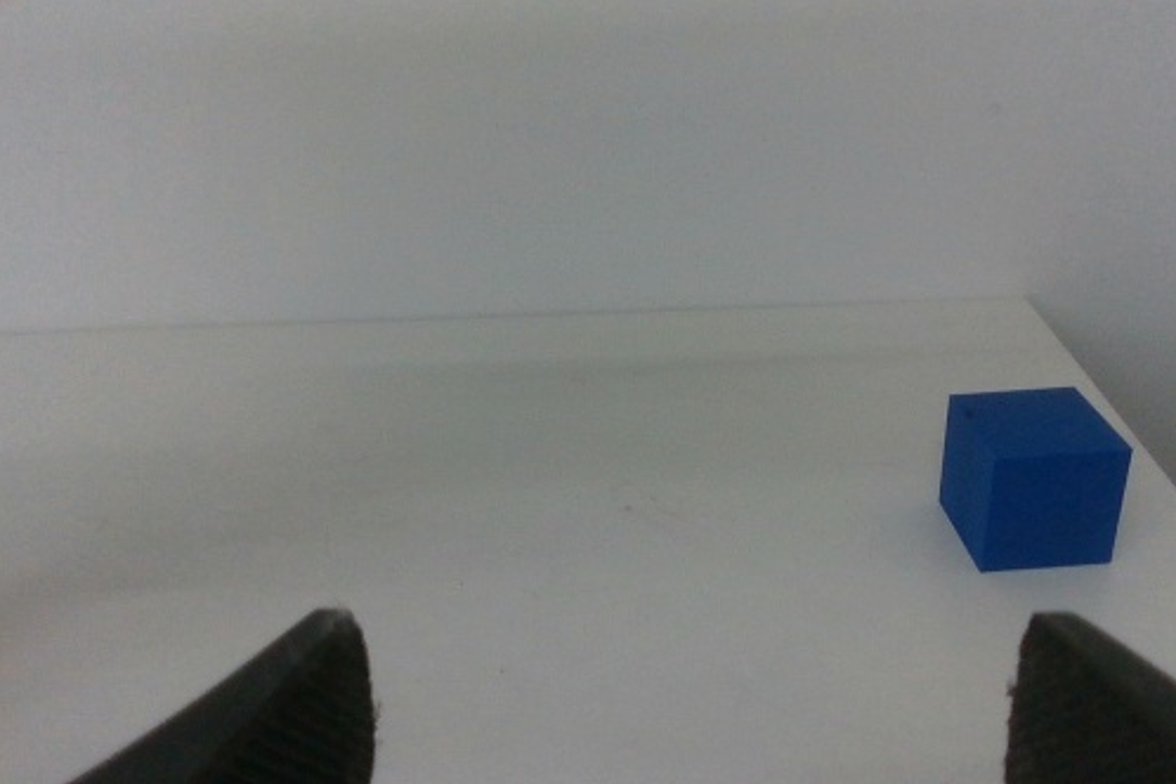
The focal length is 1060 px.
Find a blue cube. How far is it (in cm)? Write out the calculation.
Location: (1033, 478)
Edge pixels: (941, 479), (1127, 479)
Span in the image = 1127 - 941 = 186 px
Real span ~ 6.9 cm
Depth = focal length * real span / span in the image = 1060 * 6.9 / 186 = 39.3 cm
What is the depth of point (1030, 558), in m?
0.396
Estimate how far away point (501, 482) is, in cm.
47.7
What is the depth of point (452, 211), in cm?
63.1
